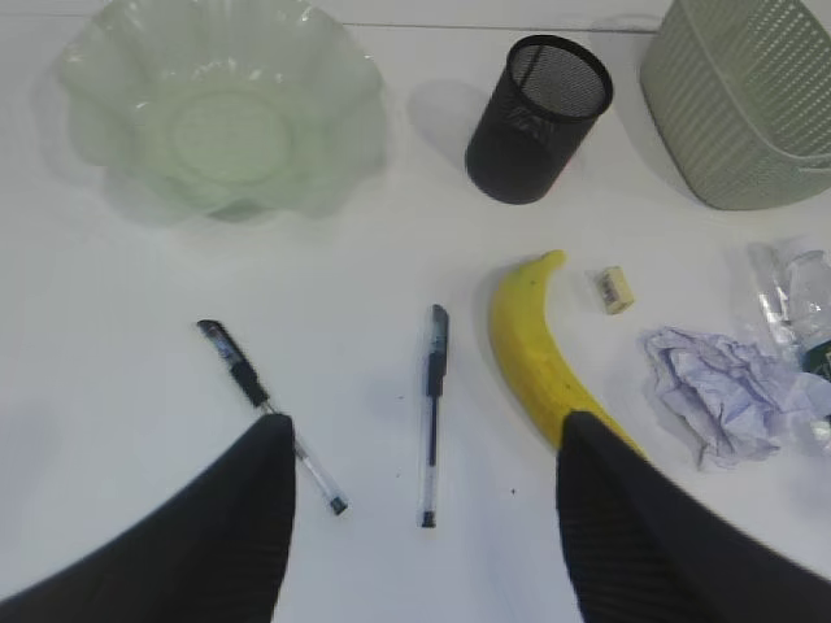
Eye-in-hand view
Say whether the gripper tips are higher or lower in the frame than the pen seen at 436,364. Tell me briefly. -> In the frame, the gripper tips appear lower than the pen seen at 436,364.
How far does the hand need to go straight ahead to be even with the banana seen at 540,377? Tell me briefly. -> Something like 10.7 inches.
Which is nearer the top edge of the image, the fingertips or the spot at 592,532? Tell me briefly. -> The fingertips are nearer the top of the image than the spot at 592,532.
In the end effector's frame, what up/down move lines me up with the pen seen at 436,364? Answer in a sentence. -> In the end effector's frame, the vertical correction needed to align with the pen seen at 436,364 is 5.2 inches down.
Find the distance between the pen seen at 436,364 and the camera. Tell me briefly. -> Estimated at 17.3 inches.
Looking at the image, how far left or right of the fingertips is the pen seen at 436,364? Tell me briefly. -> About 0.4 inches right, I think.
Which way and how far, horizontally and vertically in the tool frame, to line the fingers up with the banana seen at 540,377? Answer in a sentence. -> The gripper should go 3.1 inches right and 5.2 inches down.
